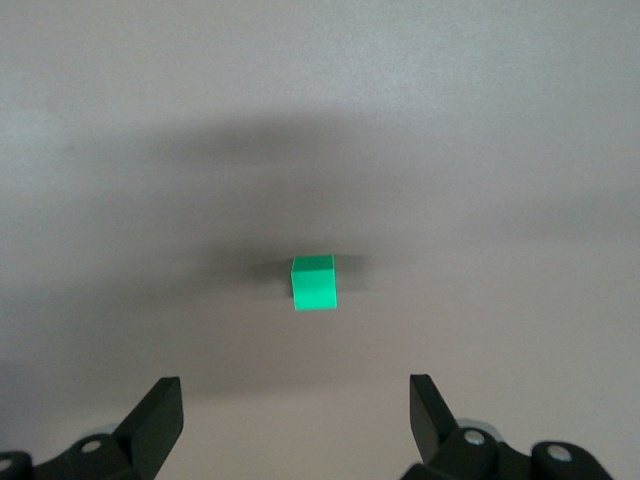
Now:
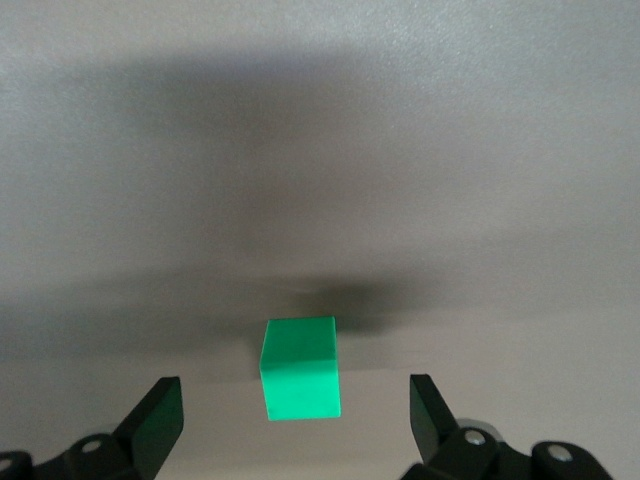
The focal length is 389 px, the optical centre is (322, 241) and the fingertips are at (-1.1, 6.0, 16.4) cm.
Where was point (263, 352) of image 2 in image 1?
[292, 269]
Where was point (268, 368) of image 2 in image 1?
[297, 271]
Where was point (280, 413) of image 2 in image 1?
[302, 304]
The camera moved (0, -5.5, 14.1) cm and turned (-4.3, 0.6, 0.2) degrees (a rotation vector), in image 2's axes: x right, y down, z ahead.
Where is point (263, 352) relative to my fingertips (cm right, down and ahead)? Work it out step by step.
In image 1: (292, 269)
Lens distortion: small
Corrected for the turn = (292, 269) rotated by (4.3, -0.6, -0.2) degrees = (288, 240)
Parallax in y = 240 - 352 = -112 px
Pixels from centre = 240 - 241 = -1 px
Depth = (focal length × move down - pixels from centre × move ahead) / parallax = (389 × (-5.5) - (-1) × 14.1) / (-112) = (-2139.5 - (-14.1)) / (-112) = -2125.4 / (-112) = 19.0 cm
Right of the camera = (x - centre x) × depth / focal length = (263 - 322) × 19.0 / 389 = -2.9 cm
Down from the camera = (y - centre y) × depth / focal length = (352 - 241) × 19.0 / 389 = 5.4 cm
From the fingertips = (right, down, depth) - fingertips = (-2.9, 5.4, 19.0) - (-1.1, 6.0, 16.4) = (-1.8, -0.6, 2.6) cm
Between the fingers? no
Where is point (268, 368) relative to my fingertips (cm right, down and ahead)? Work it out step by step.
In image 1: (297, 271)
Lens distortion: small
Corrected for the turn = (297, 271) rotated by (4.3, -0.6, -0.2) degrees = (293, 242)
Parallax in y = 242 - 368 = -126 px
Pixels from centre = 242 - 241 = 1 px
Depth = (focal length × move down - pixels from centre × move ahead) / parallax = (389 × (-5.5) - 1 × 14.1) / (-126) = (-2139.5 - 14.1) / (-126) = -2153.6 / (-126) = 17.1 cm
Right of the camera = (x - centre x) × depth / focal length = (268 - 322) × 17.1 / 389 = -2.4 cm
Down from the camera = (y - centre y) × depth / focal length = (368 - 241) × 17.1 / 389 = 5.6 cm
From the fingertips = (right, down, depth) - fingertips = (-2.4, 5.6, 17.1) - (-1.1, 6.0, 16.4) = (-1.3, -0.4, 0.7) cm
Between the fingers? maybe
